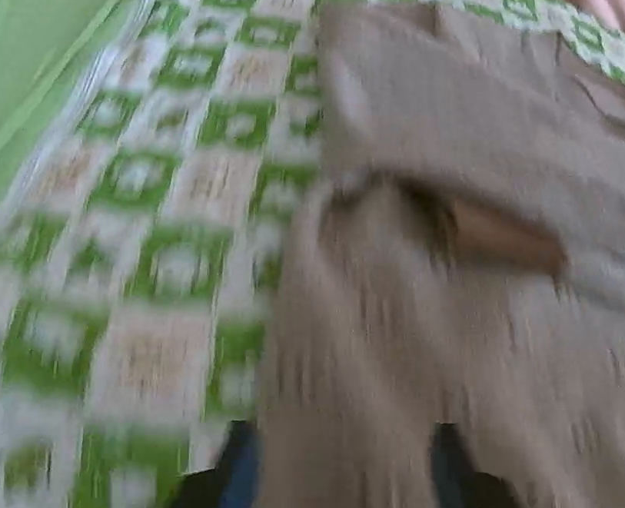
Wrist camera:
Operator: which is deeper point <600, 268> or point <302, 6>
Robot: Point <302, 6>.
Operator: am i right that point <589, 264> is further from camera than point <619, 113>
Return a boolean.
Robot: False
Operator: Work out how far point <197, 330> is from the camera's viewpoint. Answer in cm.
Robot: 17.6cm.
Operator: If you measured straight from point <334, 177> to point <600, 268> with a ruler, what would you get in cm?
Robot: 14.7cm.
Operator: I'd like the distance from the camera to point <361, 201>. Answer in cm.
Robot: 21.5cm.
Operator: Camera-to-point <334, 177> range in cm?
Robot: 22.1cm.
